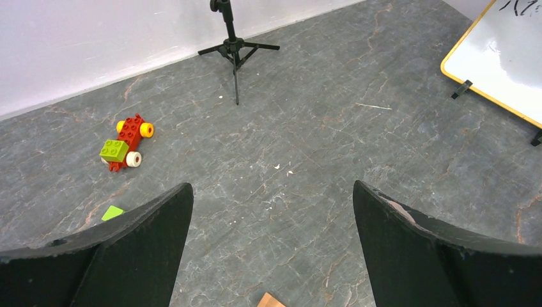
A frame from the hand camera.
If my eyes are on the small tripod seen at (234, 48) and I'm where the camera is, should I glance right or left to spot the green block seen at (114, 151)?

Left.

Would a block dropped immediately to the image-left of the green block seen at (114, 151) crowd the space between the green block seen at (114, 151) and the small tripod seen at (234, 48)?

No.

